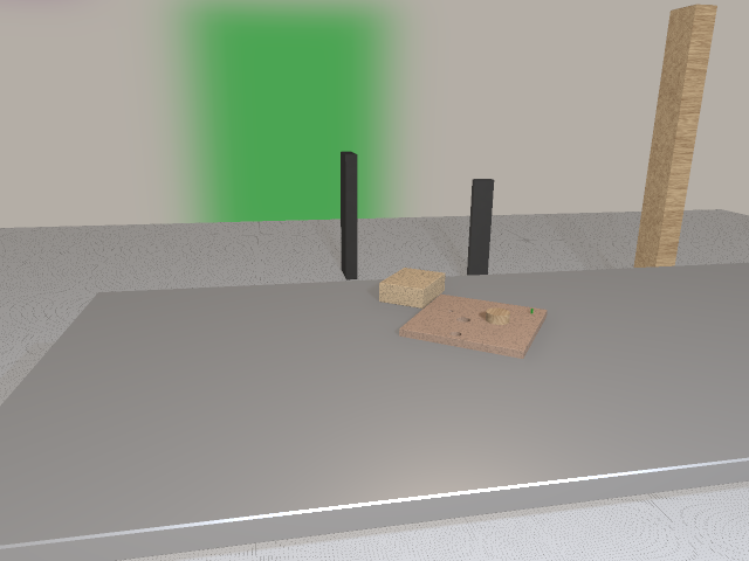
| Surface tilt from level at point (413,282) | 1° |
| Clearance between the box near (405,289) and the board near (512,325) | 13 millimeters |
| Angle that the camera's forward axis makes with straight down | 73° |
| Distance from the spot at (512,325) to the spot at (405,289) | 214 millimeters |
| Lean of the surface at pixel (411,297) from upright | 0° |
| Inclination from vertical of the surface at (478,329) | 90° |
